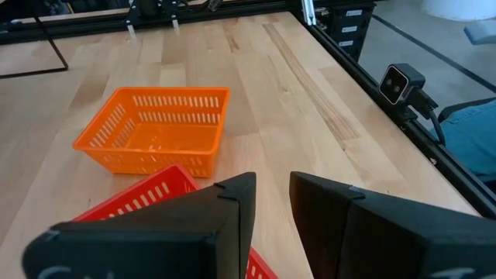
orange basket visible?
yes
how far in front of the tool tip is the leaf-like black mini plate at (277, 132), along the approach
not visible
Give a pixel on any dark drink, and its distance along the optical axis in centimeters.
not in view
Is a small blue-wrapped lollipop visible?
no
